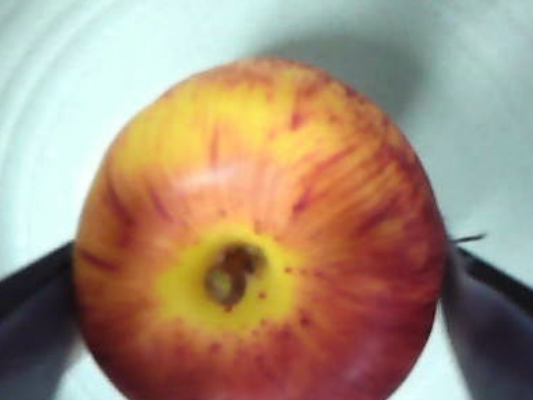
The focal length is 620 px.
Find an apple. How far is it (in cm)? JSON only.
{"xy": [260, 259], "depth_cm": 9.8}
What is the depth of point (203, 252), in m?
0.096
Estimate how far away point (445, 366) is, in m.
0.162
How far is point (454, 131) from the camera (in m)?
0.158
